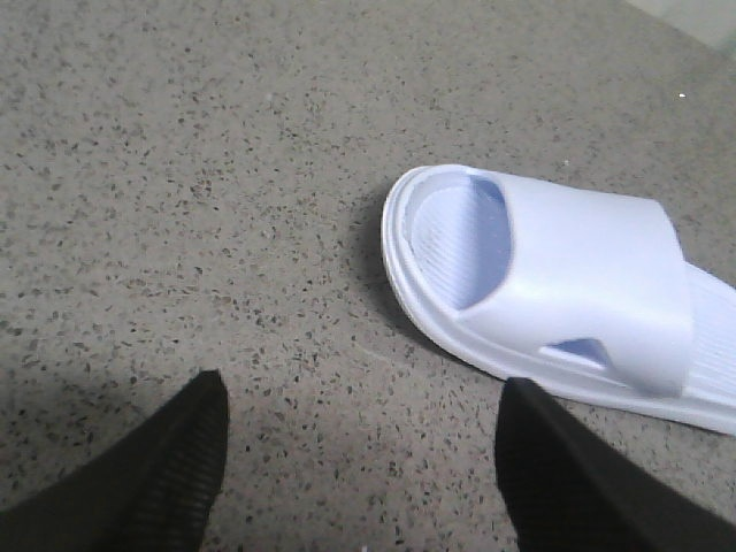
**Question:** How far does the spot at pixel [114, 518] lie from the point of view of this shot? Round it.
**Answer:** 6 centimetres

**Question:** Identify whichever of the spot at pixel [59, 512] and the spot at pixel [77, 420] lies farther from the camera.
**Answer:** the spot at pixel [77, 420]

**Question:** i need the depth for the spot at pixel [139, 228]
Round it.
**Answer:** 21 centimetres

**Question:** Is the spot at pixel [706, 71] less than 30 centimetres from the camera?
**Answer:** no

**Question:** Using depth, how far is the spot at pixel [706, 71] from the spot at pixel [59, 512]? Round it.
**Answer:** 59 centimetres

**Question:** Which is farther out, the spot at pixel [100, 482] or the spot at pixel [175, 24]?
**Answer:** the spot at pixel [175, 24]

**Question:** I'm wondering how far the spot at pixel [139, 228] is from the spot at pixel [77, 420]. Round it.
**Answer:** 7 centimetres

